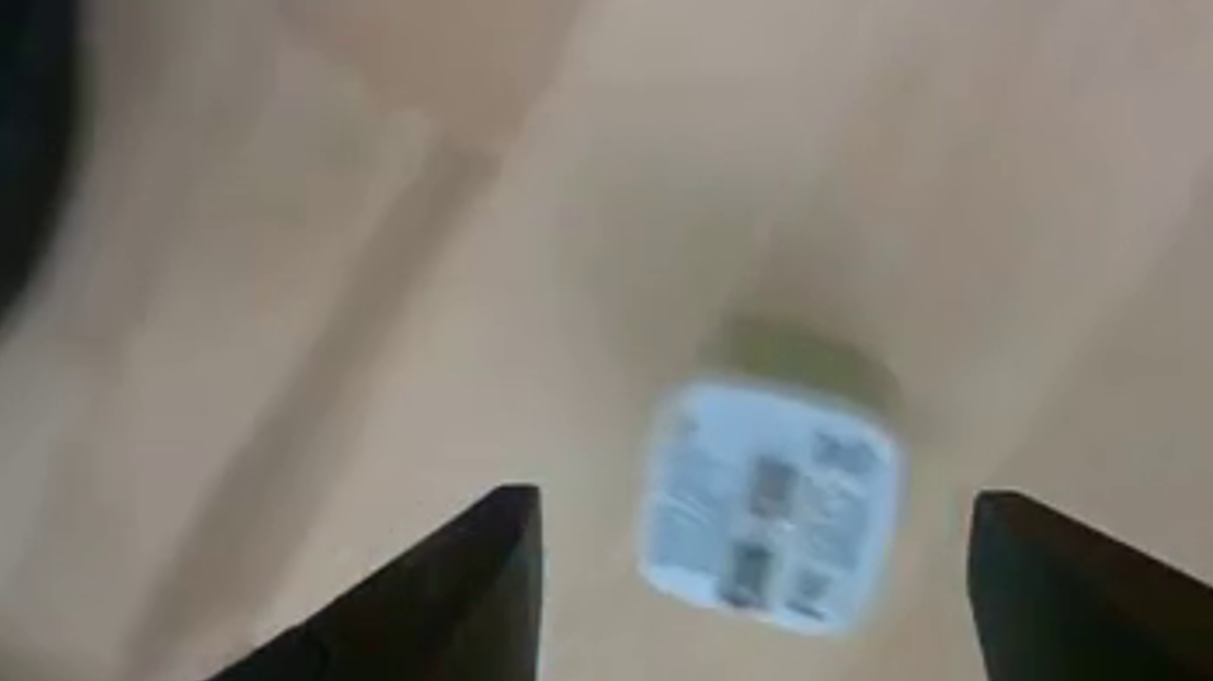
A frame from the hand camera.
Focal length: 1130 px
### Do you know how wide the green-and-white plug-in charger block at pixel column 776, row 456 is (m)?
0.032m

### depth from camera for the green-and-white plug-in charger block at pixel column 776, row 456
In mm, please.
144mm

